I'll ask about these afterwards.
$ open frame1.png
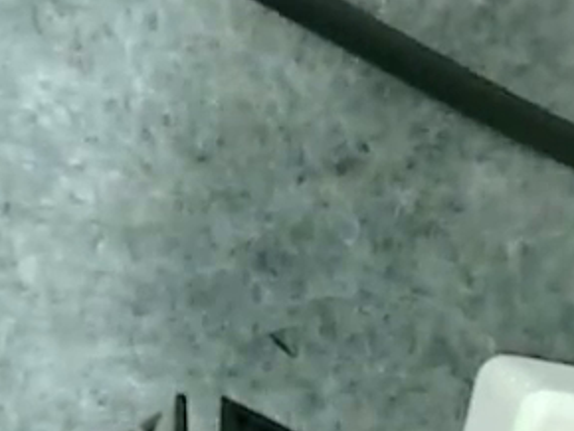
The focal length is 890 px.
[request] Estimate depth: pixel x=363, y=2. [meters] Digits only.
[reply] 0.123
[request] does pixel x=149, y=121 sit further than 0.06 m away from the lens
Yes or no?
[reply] Yes
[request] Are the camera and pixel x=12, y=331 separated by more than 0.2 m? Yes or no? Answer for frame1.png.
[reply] No
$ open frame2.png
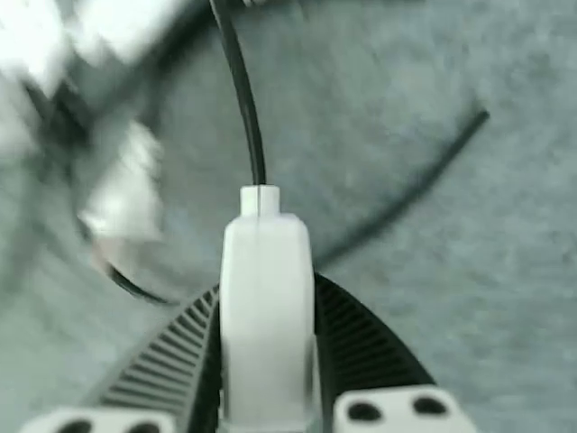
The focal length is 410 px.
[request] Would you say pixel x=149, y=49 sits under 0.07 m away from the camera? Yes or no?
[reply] No
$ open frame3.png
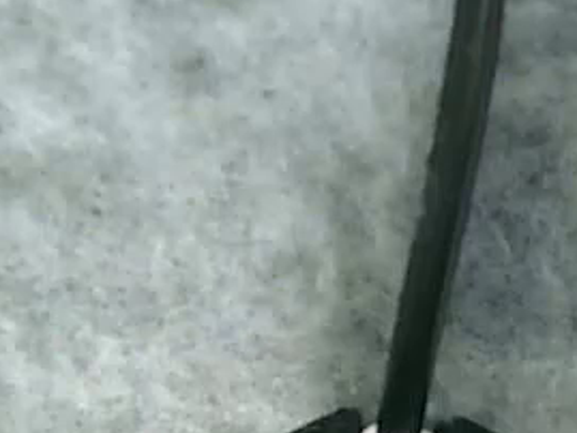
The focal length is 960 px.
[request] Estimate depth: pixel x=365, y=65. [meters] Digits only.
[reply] 0.103
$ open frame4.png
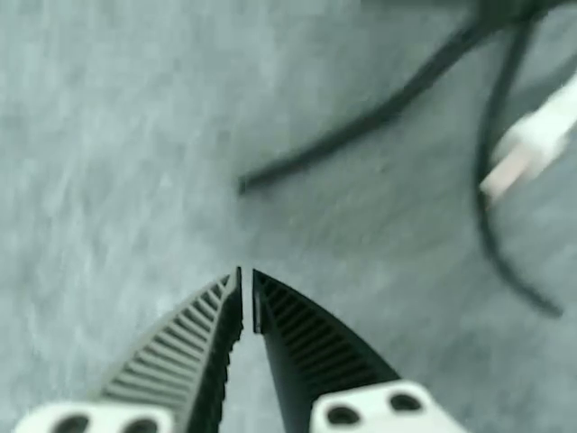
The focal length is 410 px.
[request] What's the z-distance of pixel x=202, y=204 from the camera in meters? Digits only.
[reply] 0.139
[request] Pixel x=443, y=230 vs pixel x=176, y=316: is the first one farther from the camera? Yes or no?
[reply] Yes
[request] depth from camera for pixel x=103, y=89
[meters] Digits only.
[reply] 0.135
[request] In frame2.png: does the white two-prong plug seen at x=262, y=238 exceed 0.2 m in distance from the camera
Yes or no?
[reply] No
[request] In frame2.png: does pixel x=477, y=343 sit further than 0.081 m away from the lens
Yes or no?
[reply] Yes
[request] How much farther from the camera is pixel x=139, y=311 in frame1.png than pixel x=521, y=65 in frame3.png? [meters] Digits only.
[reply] 0.028
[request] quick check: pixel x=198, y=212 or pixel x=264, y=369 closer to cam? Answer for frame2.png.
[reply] pixel x=264, y=369
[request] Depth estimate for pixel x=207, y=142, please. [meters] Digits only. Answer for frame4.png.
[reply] 0.137
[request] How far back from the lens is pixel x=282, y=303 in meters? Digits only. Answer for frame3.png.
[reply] 0.116
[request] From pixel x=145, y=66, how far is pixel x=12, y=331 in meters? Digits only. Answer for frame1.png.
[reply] 0.042
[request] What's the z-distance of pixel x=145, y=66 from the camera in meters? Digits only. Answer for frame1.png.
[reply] 0.122
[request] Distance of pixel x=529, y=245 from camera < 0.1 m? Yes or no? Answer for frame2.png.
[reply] No
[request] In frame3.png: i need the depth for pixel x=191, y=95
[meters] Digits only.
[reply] 0.108
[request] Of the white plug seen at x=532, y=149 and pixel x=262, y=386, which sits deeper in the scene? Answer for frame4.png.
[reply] pixel x=262, y=386
